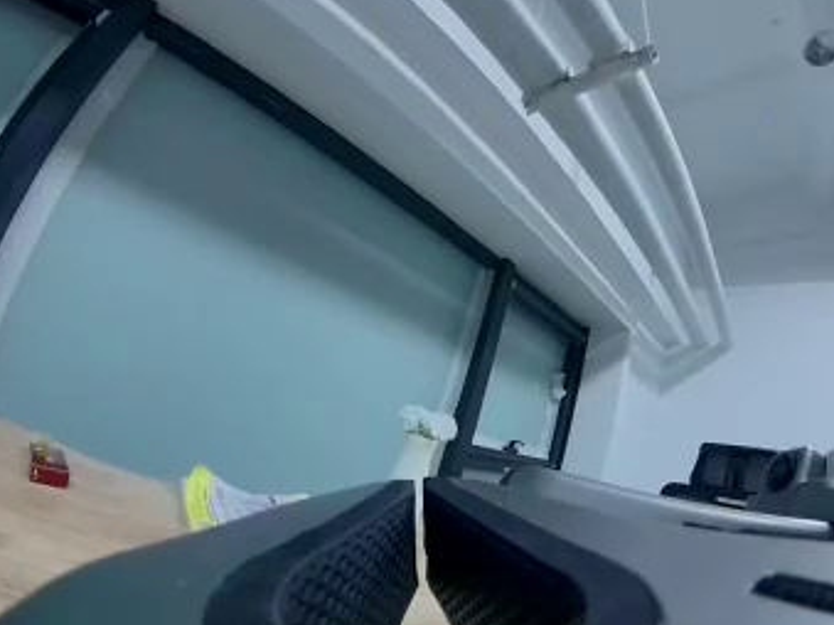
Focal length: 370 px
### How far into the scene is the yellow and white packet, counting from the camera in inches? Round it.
21 inches

